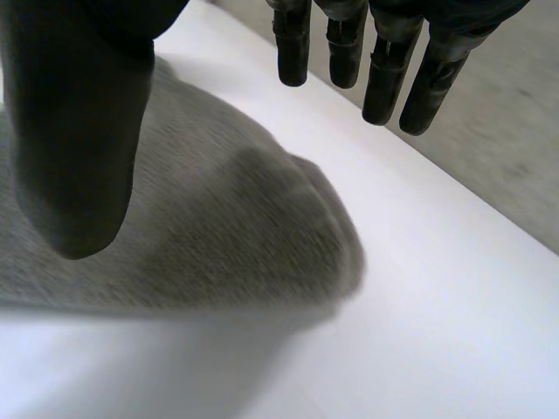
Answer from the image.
### Give the depth of the surface at (266, 109) relative to the camera. (Unit: centimeters) Answer in a sentence.
Judging by eye, the surface at (266, 109) is 55.4 cm from the camera.

### Could you estimate how far the surface at (51, 326) is from the camera, in centimeters? Tell me briefly.
The depth of the surface at (51, 326) is 27.2 cm.

### Quick one: depth of the surface at (218, 320), in centimeters? Answer in a sentence.
The surface at (218, 320) lies at roughly 31.6 cm from the camera.

### depth from camera for the surface at (422, 358)
(Unit: centimeters) Answer in a sentence.
The range from the camera to the surface at (422, 358) is 35.5 cm.

### Could you check if the surface at (435, 353) is closer to the camera than 17 cm?
No.

### Is it the surface at (66, 387) or the surface at (411, 248) that's farther from the camera? Answer in a sentence.
Of the pair the surface at (66, 387) and the surface at (411, 248), the one farther out is the surface at (411, 248).

